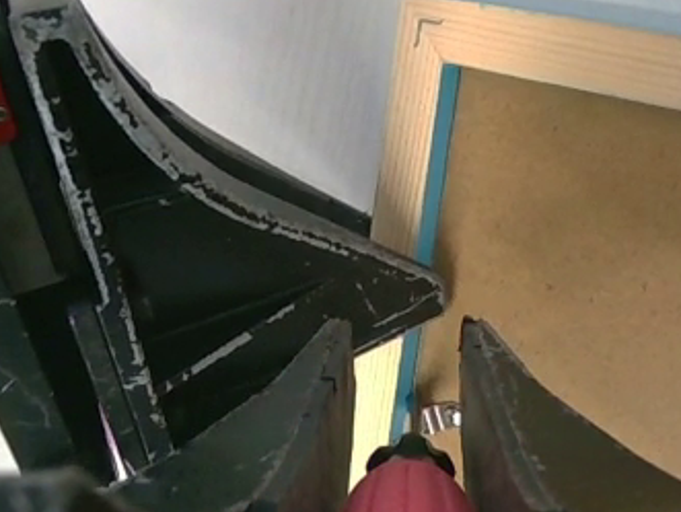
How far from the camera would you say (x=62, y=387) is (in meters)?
0.145

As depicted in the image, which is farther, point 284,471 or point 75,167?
point 75,167

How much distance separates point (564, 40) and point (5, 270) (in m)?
0.114

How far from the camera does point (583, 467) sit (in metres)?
0.080

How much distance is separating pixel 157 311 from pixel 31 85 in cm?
5.1

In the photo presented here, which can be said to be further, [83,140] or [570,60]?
[570,60]

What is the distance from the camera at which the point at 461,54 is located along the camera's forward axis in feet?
0.583

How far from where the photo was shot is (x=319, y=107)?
0.233 meters

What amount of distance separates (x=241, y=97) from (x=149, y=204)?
11.8 centimetres

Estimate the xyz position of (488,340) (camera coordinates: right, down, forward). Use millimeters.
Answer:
(24, 14, 130)

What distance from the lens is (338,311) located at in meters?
0.182

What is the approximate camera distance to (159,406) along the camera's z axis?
15.7cm

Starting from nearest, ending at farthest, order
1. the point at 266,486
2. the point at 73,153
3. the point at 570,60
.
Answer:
the point at 266,486 → the point at 73,153 → the point at 570,60

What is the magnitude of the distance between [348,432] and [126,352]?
0.141ft

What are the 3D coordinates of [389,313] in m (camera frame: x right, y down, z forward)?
(0.012, 0.014, 0.191)

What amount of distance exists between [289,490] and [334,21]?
0.171m

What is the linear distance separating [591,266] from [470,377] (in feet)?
0.222

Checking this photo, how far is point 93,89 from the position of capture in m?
0.126

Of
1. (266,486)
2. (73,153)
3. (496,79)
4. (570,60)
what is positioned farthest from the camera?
(496,79)

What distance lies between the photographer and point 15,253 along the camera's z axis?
13.0 cm

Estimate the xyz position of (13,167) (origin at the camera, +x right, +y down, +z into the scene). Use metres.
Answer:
(-0.049, -0.013, 0.125)

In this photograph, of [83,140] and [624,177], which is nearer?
[83,140]

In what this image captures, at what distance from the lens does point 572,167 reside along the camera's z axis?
0.177 m
